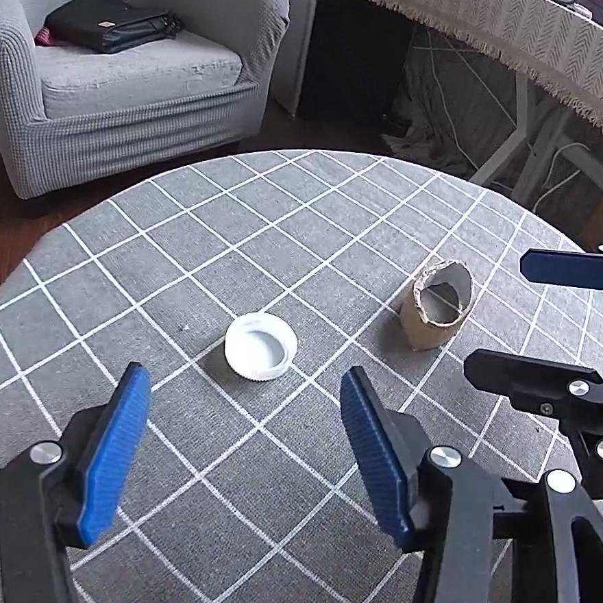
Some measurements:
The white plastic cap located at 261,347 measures 0.03 m across.
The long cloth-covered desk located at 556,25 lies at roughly 0.55 m from the camera.
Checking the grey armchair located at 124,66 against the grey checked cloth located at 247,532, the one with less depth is the grey checked cloth.
